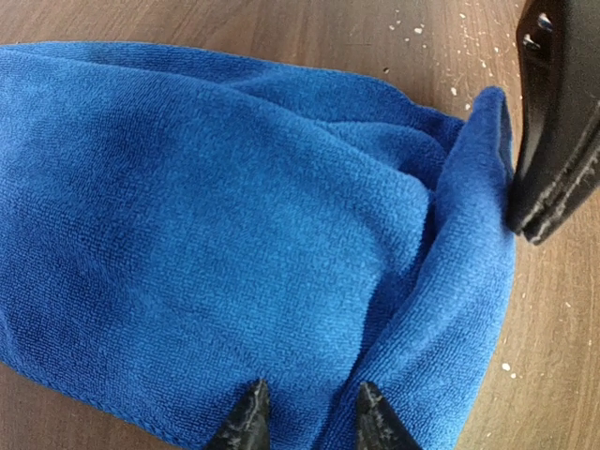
How far does the camera sit from pixel 318,261? Tell me briefly.
=> Approximately 9.3 centimetres.
Of the two, pixel 372,28 and pixel 478,242, which is closest to the camera? Tell me briefly.
=> Pixel 478,242 is nearer.
For this image, determine the depth of pixel 193,422. Tell me briefly.
=> 8.4 centimetres or so.
Where along the depth axis is pixel 346,377, counting from the camera? Tell me briefly.
=> It's about 9.1 centimetres away.
I want to know how far pixel 426,88 is from the camera. Tell me briefly.
=> That's 12.9 centimetres.
What is the direct line distance between pixel 346,377 and pixel 478,242? Tell me briefly.
=> ~5.7 centimetres
From the camera, how far is pixel 465,108? Tell me briefly.
=> 13.0 centimetres.
What's the spatial distance between pixel 465,108 and pixel 372,28? Tell me briefly.
=> Best guess: 6.0 centimetres.
